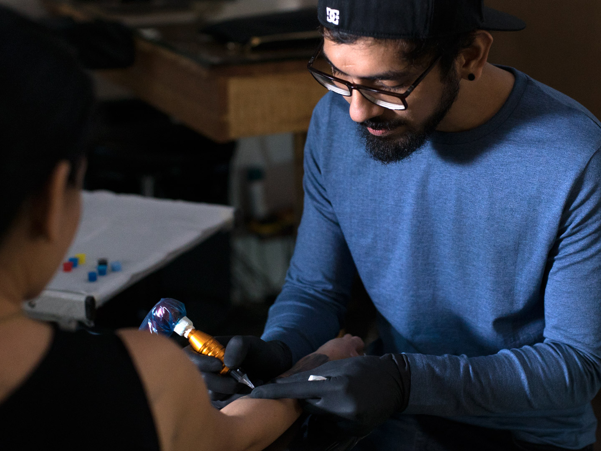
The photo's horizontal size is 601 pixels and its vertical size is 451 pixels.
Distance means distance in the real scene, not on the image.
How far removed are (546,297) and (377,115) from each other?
1.28ft

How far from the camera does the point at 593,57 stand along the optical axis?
147cm

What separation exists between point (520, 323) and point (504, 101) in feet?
1.21

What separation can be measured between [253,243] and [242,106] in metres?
1.57

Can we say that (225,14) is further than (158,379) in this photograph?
Yes

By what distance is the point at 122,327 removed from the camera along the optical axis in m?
1.80

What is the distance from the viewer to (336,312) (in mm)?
1214

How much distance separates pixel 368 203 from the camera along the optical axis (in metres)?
1.14

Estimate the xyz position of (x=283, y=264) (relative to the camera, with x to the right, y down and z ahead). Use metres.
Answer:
(-0.09, 0.21, 3.44)

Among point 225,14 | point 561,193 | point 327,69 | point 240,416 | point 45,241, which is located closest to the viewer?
point 45,241

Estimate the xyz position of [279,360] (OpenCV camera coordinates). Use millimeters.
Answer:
(-33, 209, 983)

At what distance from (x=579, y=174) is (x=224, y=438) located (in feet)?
2.05

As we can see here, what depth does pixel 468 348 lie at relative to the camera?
3.64ft

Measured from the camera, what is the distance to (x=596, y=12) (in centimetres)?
144

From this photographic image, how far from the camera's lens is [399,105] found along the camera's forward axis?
938 millimetres

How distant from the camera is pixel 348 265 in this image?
124 cm

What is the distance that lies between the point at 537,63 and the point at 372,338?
1.09m

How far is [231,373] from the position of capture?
918 mm

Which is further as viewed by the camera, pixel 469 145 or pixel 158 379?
pixel 469 145

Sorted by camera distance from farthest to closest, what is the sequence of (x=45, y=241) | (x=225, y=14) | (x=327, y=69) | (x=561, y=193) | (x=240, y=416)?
(x=225, y=14) → (x=327, y=69) → (x=561, y=193) → (x=240, y=416) → (x=45, y=241)

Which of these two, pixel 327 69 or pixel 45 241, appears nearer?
pixel 45 241

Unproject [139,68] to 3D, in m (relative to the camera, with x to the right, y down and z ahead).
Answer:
(-0.64, -0.62, 2.51)

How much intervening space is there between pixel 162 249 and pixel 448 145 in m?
0.74
